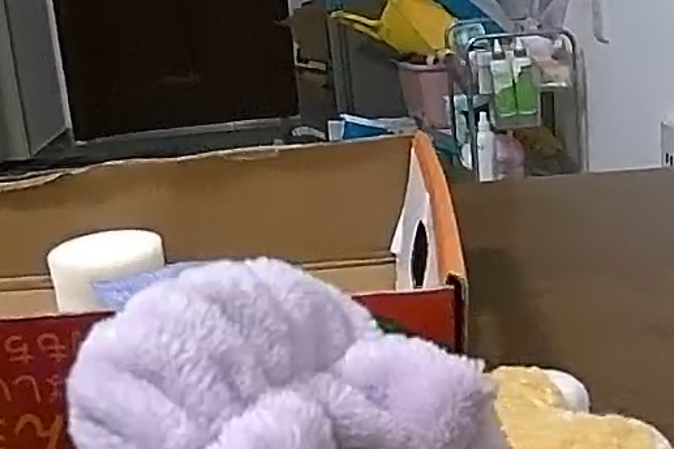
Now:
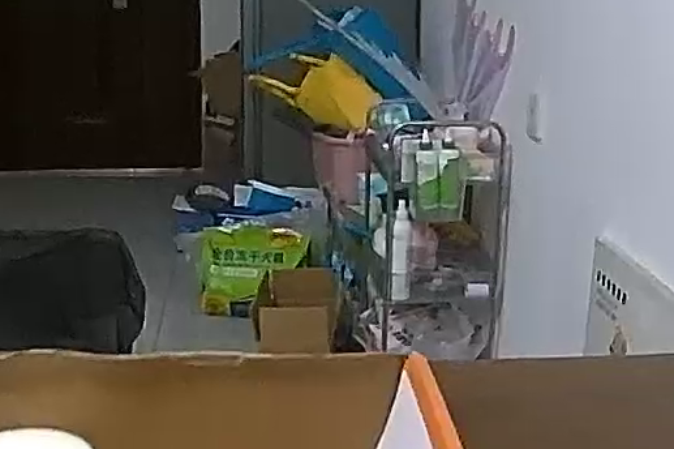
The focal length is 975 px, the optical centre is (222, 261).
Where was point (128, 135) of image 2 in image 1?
[224, 90]
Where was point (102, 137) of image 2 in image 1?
[198, 95]
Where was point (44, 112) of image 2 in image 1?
[140, 76]
